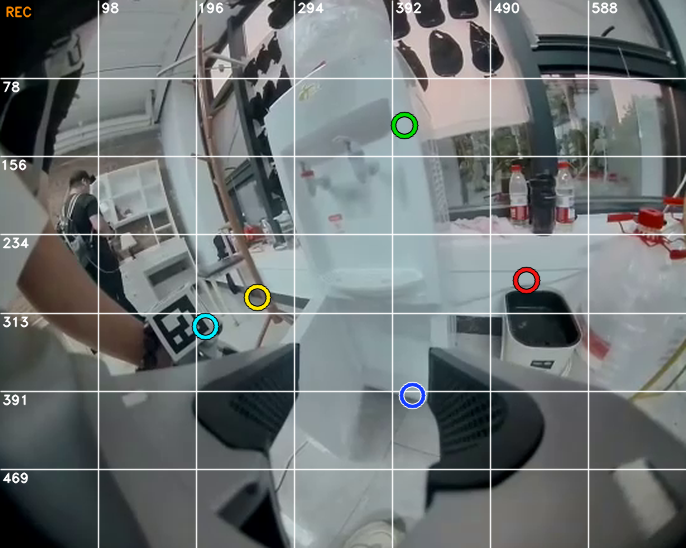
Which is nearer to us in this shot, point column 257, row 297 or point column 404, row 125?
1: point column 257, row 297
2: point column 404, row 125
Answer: 2
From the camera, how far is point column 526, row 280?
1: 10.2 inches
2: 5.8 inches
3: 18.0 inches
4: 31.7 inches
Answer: 3
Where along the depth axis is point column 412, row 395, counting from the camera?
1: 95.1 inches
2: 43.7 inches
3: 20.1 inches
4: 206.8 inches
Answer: 3
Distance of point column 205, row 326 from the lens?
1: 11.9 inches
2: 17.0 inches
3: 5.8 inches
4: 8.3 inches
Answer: 4
